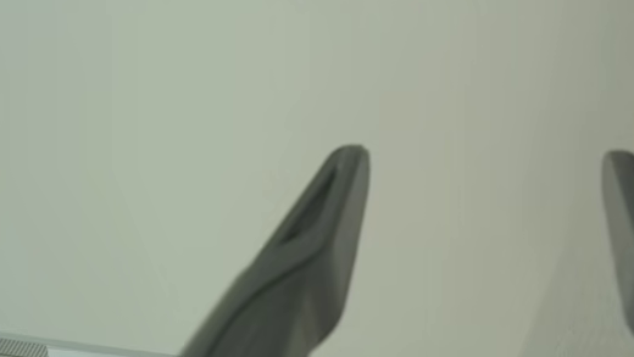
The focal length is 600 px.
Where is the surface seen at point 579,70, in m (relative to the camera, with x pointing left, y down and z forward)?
(-0.319, -0.134, 0.685)

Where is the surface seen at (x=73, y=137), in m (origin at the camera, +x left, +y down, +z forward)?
(0.336, -0.063, 0.980)

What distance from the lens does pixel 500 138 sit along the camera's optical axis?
0.79 meters

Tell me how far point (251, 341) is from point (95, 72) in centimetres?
87.4

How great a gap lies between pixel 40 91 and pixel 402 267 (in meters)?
0.58

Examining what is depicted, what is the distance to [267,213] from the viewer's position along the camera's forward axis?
99.6cm

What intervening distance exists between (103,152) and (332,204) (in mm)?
949

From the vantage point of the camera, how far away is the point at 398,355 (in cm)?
121.3

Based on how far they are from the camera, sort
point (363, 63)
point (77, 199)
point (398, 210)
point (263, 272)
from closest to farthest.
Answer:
1. point (263, 272)
2. point (363, 63)
3. point (398, 210)
4. point (77, 199)

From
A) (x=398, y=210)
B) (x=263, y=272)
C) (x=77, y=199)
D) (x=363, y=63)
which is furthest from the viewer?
(x=77, y=199)

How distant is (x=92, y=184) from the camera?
3.420 feet

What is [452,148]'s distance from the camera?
81.7 centimetres

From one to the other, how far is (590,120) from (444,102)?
0.645ft

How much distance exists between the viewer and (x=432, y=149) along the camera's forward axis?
0.83 metres

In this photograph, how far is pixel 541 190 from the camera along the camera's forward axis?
2.730ft

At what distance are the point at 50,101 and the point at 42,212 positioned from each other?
245mm

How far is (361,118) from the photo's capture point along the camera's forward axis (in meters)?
0.83

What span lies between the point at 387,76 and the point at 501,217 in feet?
0.97

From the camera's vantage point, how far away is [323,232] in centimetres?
8.8

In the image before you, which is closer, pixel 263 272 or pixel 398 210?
pixel 263 272

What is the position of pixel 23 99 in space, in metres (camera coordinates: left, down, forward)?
(0.390, -0.113, 0.953)

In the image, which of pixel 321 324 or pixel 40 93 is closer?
pixel 321 324
